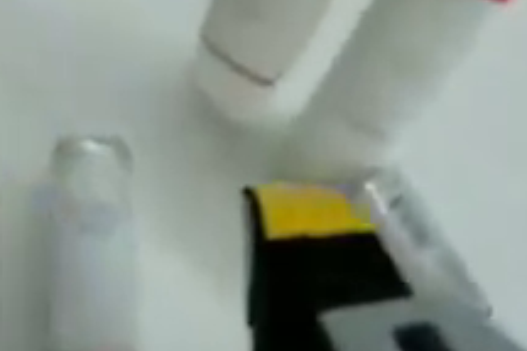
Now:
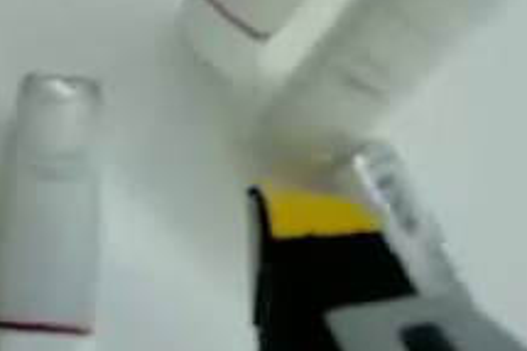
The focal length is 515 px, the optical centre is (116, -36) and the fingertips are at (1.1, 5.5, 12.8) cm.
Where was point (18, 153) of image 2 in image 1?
[58, 209]
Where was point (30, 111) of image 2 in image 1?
[66, 170]
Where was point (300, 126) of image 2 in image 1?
[311, 160]
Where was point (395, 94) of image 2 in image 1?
[398, 122]
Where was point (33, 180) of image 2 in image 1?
[74, 233]
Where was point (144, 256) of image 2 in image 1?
[179, 292]
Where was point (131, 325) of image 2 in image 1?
out of view
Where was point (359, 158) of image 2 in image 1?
[370, 183]
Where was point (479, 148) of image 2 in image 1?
[488, 160]
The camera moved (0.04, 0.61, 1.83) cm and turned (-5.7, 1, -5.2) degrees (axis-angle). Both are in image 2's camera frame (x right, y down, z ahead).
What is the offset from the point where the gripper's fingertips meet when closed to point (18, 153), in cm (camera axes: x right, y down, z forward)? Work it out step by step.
Same point in image 1: (58, 209)
Lens distortion: too large to triangulate
Estimated depth ≈ 14.6 cm
Right of the camera ≈ -3.0 cm
Down from the camera ≈ 5.7 cm
Offset = (right, down, depth) - fingertips = (-3.0, 5.7, 14.6) - (1.1, 5.5, 12.8) = (-4.1, 0.2, 1.8) cm
Is that point where the fingertips would close? no
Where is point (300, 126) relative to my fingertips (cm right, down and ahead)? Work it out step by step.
Same point in image 1: (311, 160)
Lens distortion: too large to triangulate
Estimated depth ≈ 17.8 cm
Right of the camera ≈ 6.9 cm
Down from the camera ≈ 6.1 cm
Offset = (right, down, depth) - fingertips = (6.9, 6.1, 17.8) - (1.1, 5.5, 12.8) = (5.8, 0.6, 5.0) cm
Is that point where the fingertips would close? no
